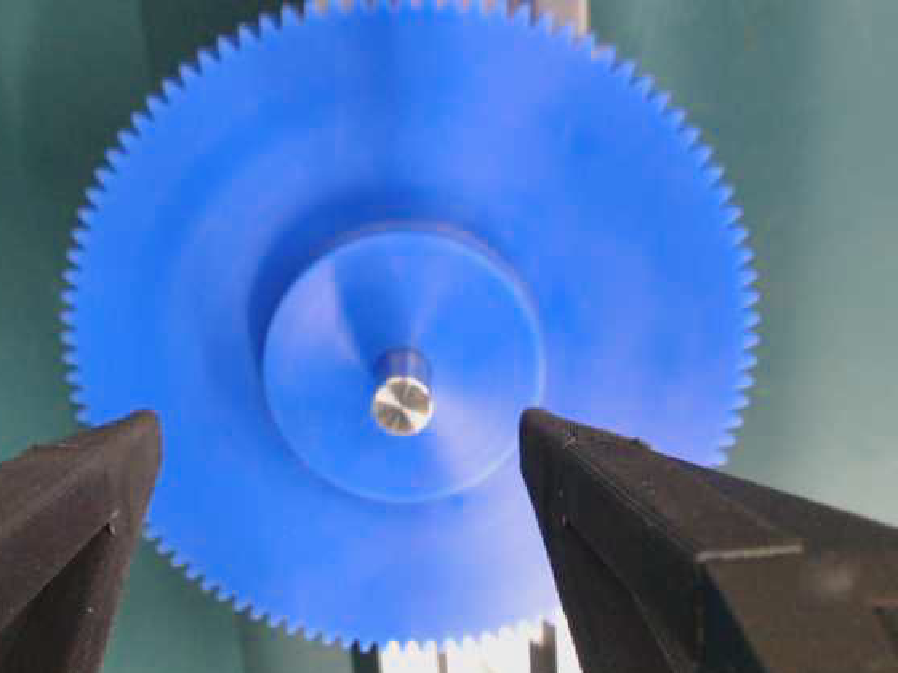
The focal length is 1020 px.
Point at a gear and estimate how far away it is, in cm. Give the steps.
Position in the image: (391, 228)
Edge pixels: (151, 534), (650, 86)
Span in the image = √((650 − 151)² + (534 − 86)²) = 671 px
Physical span ≈ 15.2 cm
Distance = focal length × physical span / span in the image = 1020 × 15.2 / 671 = 23.1 cm
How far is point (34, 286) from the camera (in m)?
0.286
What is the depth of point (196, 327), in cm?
22.7
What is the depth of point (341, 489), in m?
0.239
